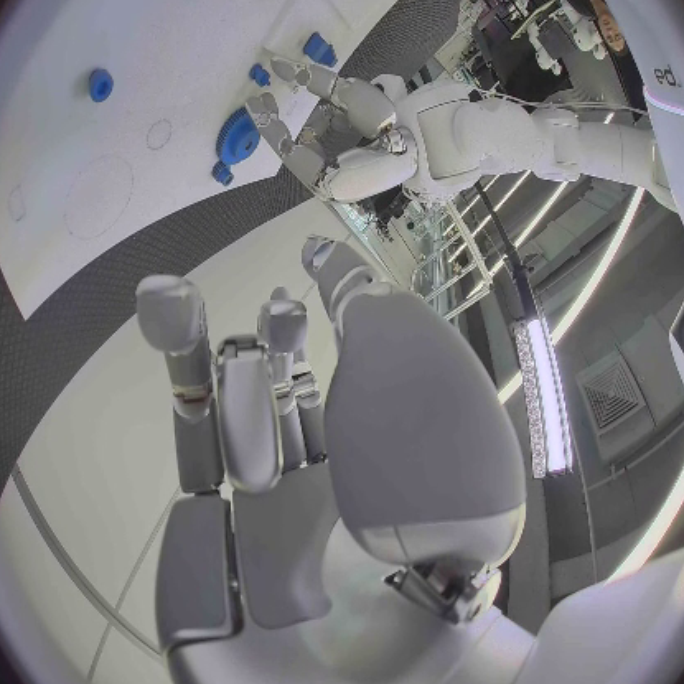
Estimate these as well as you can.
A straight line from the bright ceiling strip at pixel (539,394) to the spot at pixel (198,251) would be 85 cm long.
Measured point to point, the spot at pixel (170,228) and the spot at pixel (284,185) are 29 cm apart.
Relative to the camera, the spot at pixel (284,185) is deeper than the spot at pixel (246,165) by 18 cm.
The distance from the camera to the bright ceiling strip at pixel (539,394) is 47 cm.
